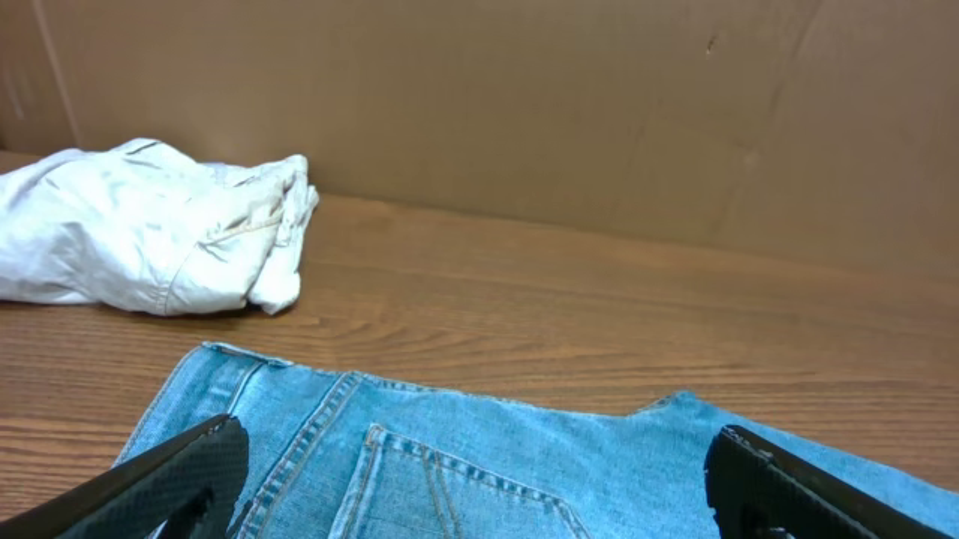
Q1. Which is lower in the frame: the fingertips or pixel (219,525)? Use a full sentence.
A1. Pixel (219,525) is lower in the frame.

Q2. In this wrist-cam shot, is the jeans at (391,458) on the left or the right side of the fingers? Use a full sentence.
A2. Relative to the end effector, the jeans at (391,458) falls on the left.

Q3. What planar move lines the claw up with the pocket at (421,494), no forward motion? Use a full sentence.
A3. Before approaching the pocket at (421,494), the arm must first move 1.2 inches left and 5.7 inches down.

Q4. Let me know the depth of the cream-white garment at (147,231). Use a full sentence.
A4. In camera coordinates, the cream-white garment at (147,231) has a depth of 14.2 inches.

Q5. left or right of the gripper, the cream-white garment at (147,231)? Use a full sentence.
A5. Relative to the gripper, the cream-white garment at (147,231) is on the left.

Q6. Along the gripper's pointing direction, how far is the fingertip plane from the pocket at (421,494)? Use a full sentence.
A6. Measured along the approach axis, the fingertips are short of the pocket at (421,494) by 4.2 inches.

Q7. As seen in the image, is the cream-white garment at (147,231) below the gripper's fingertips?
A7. No.

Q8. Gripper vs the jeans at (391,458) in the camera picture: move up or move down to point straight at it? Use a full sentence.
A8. In the camera picture, the vertical way to aim at the jeans at (391,458) is down.

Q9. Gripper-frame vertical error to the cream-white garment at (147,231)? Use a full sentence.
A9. The up/down move of the end effector in its own frame that lines it up with the cream-white garment at (147,231) is 2.4 inches down.

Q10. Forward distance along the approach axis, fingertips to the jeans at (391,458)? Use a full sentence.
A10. The approach-axis offset between the TCP and the jeans at (391,458) is 5.0 inches.

